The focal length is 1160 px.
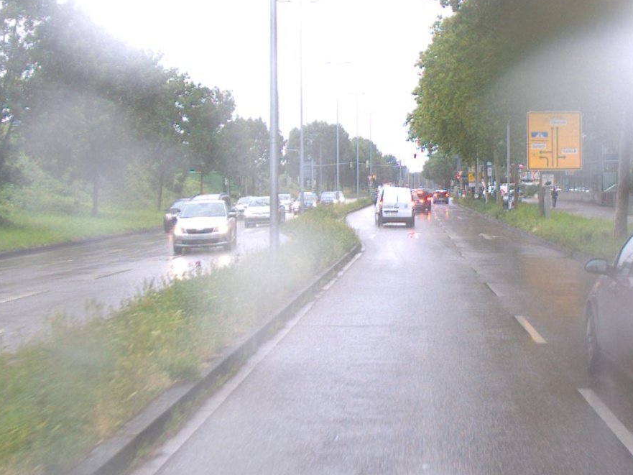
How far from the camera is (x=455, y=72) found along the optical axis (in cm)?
6243

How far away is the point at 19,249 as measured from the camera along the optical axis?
125 ft

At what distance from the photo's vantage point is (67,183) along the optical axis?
73686 millimetres

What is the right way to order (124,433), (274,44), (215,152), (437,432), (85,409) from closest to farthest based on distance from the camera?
1. (85,409)
2. (124,433)
3. (437,432)
4. (274,44)
5. (215,152)

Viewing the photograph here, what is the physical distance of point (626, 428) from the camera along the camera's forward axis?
753 cm

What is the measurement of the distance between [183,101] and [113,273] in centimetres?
5259

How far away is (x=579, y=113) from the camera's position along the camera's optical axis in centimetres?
5403

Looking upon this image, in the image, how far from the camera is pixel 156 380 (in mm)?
8317

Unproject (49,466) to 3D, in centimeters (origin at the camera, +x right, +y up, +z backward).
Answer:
(-127, -105, -578)

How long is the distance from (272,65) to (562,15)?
14.0 m

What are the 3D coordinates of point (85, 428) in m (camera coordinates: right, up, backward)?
(-1.23, -0.98, -6.44)

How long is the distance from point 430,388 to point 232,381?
5.34ft

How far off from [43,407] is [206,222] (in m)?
29.1

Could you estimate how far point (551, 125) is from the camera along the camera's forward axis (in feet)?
178

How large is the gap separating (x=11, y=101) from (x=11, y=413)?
4042 centimetres

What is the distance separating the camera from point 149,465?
22.0 feet

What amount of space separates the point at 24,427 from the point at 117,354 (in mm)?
2669

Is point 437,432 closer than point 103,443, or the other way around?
point 103,443

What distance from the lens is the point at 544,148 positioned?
54206 millimetres

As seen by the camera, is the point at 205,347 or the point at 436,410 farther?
the point at 205,347

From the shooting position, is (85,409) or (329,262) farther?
(329,262)

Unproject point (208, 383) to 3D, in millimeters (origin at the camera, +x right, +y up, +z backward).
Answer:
(-816, -1057, -9041)

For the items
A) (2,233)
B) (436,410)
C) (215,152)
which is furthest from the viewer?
(215,152)
